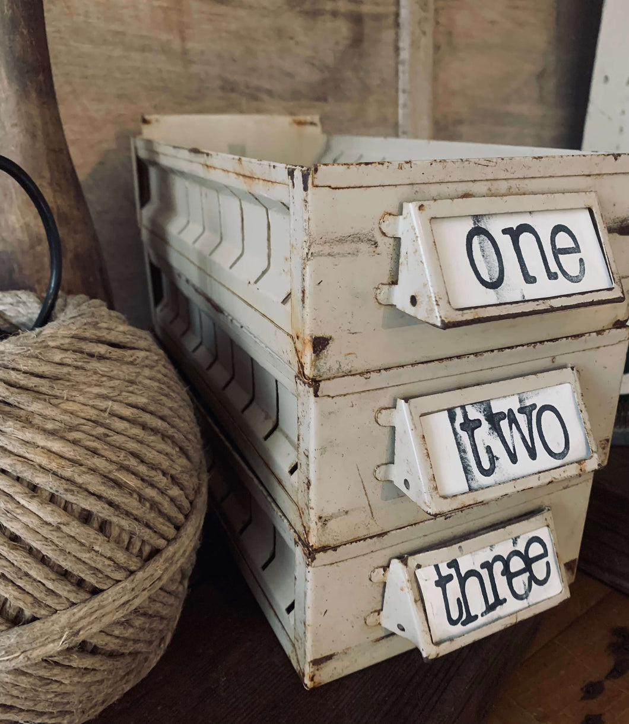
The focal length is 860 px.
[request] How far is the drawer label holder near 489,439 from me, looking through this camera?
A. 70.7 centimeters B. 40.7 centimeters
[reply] B
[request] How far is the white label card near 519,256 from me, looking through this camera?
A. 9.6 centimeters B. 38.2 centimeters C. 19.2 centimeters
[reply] B
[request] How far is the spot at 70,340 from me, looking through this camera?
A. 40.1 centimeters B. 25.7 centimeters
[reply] A
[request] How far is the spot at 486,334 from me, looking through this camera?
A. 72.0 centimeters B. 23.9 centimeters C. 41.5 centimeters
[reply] C
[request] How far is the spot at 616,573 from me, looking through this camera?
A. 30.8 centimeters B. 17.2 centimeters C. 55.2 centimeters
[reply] C
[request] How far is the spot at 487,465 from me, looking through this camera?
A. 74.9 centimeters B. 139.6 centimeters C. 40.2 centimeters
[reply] C
